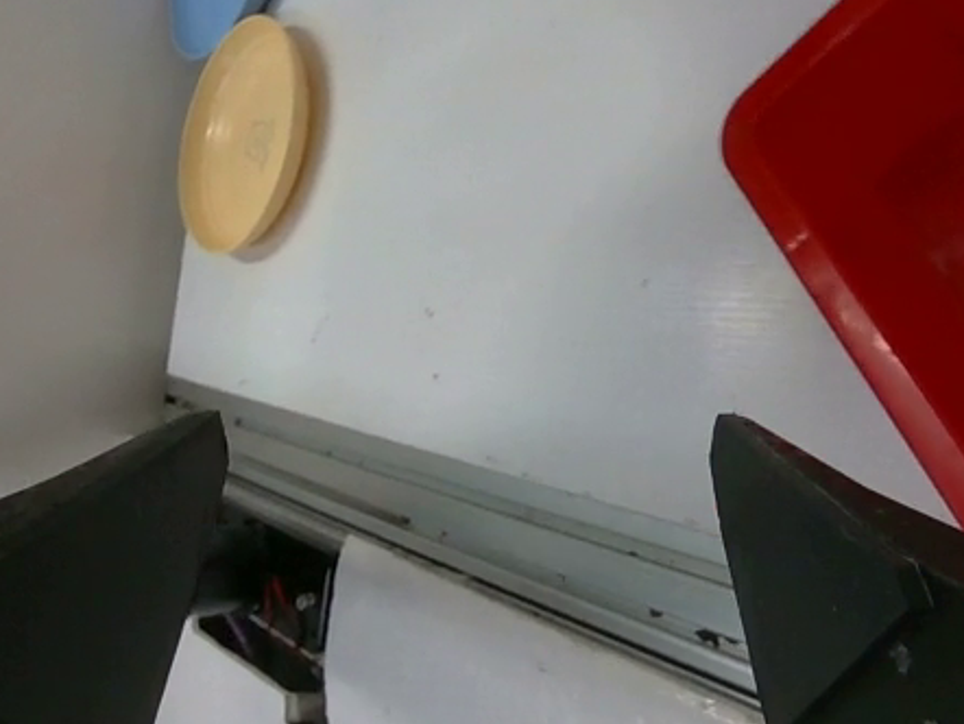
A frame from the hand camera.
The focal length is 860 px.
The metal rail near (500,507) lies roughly 34 centimeters from the fingertips.
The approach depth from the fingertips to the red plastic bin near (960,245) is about 14 centimeters.
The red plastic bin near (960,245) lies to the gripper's right.
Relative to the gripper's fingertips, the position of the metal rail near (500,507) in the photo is lower.
